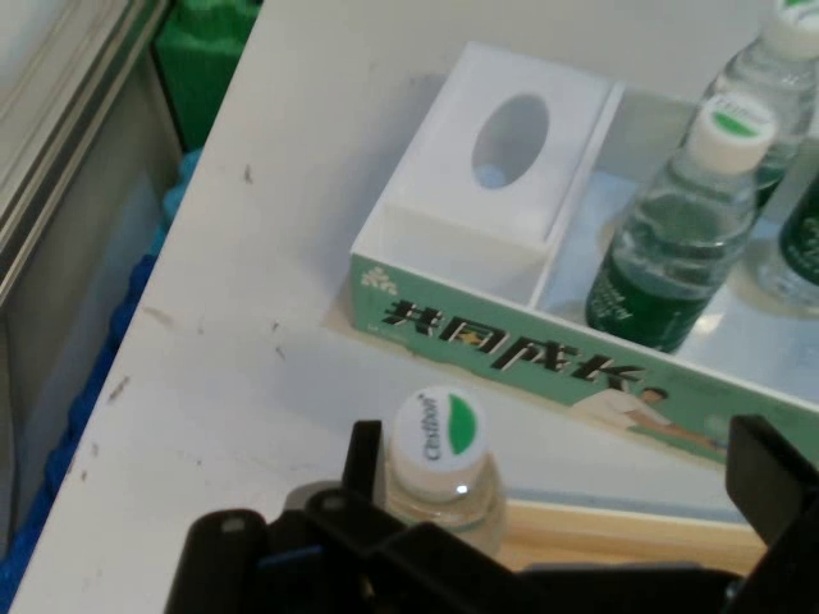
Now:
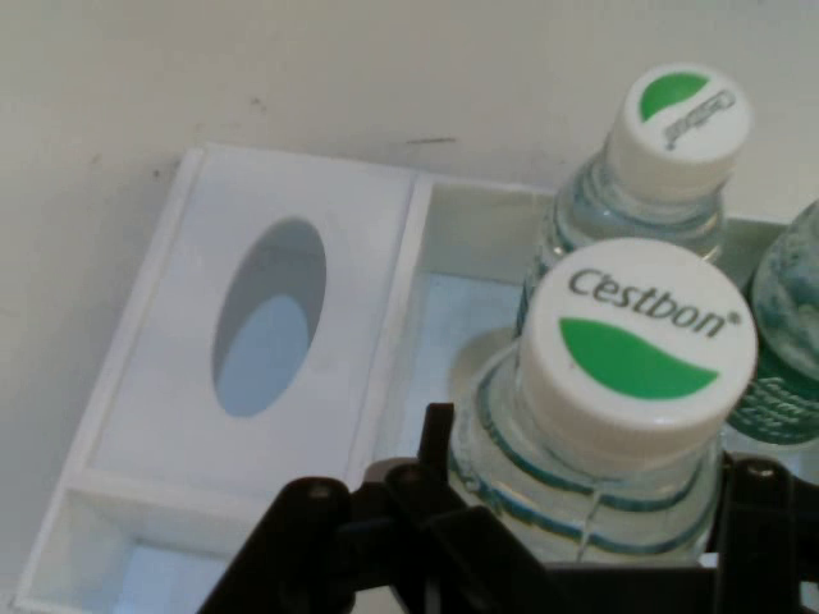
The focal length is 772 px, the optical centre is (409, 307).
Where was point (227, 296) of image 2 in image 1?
[482, 129]
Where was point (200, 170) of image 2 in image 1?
[474, 57]
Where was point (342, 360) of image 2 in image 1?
[553, 171]
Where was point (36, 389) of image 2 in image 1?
[323, 190]
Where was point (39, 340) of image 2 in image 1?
[327, 163]
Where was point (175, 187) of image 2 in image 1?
[458, 63]
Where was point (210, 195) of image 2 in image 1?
[478, 72]
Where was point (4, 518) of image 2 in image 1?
[297, 256]
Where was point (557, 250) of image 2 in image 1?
[712, 101]
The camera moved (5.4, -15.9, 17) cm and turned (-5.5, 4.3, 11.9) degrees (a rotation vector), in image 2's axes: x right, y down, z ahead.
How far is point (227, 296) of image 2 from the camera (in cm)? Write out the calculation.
In image 1: (482, 129)
Lens distortion: small
With the camera's turn undone = (482, 129) rotated by (5.5, -4.3, -11.9) degrees = (378, 44)
Shift in y = 44 − 296 = -252 px
Pixels from centre = 44 − 307 = -263 px
Depth = (focal length × move down − pixels from centre × move ahead) / shift = (772 × (-15.9) − (-263) × 17) / (-252) = (-12274.8 − (-4471)) / (-252) = -7803.8 / (-252) = 31.0 cm
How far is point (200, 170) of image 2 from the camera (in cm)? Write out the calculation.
In image 1: (474, 57)
Lens distortion: small
With the camera's turn undone = (474, 57) rotated by (5.5, -4.3, -11.9) degrees = (355, -29)
Shift in y = -29 − 170 = -199 px
Pixels from centre = -29 − 307 = -336 px
Depth = (focal length × move down − pixels from centre × move ahead) / shift = (772 × (-15.9) − (-336) × 17) / (-199) = (-12274.8 − (-5712)) / (-199) = -6562.8 / (-199) = 33.0 cm
